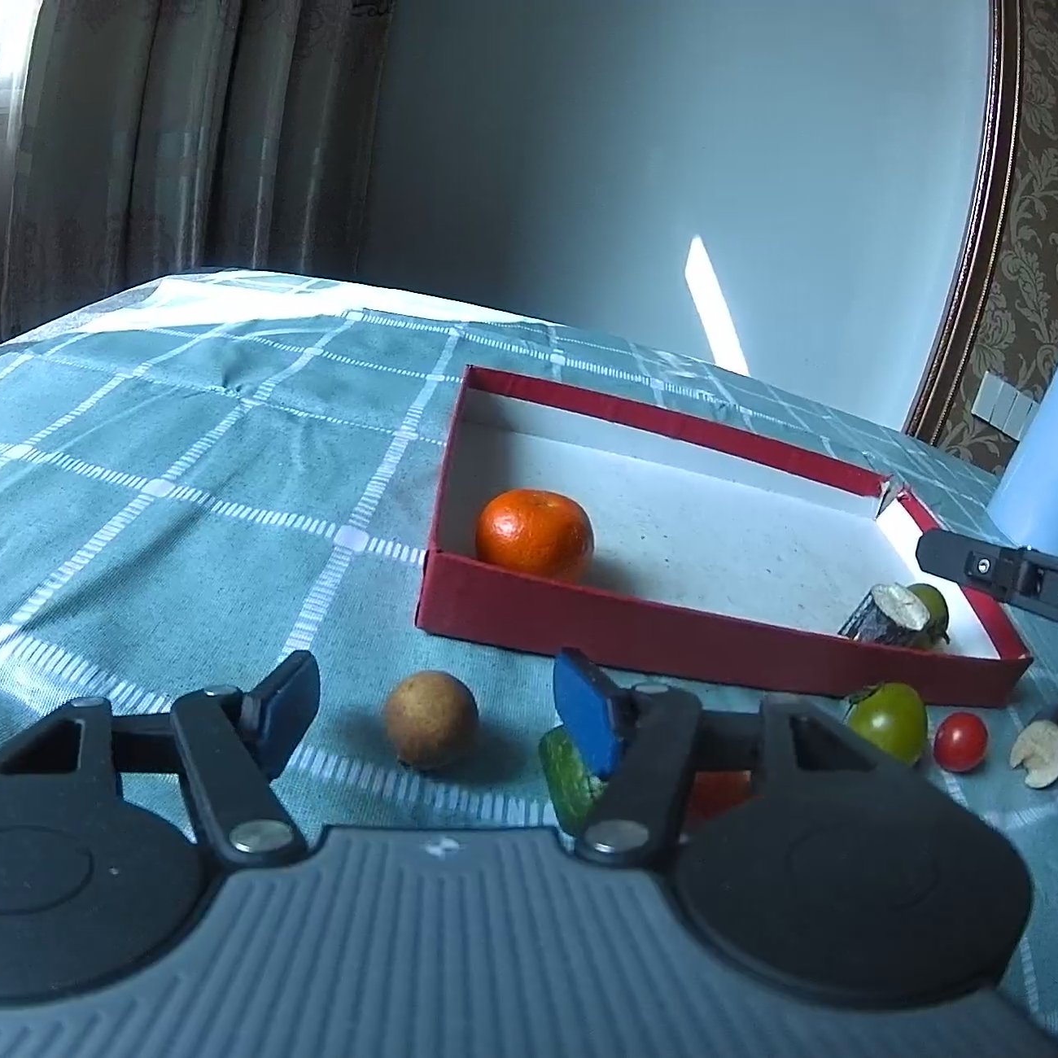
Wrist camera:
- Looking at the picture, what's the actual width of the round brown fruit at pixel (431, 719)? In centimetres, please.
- Looks like 2.5 centimetres.
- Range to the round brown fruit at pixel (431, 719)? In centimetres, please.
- Roughly 14.7 centimetres from the viewpoint.
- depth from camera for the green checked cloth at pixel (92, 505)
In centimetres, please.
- It's 22.4 centimetres away.
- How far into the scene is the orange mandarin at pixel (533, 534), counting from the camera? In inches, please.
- 8.2 inches from the camera.
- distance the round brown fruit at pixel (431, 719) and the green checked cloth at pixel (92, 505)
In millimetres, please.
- Estimated: 171 millimetres.
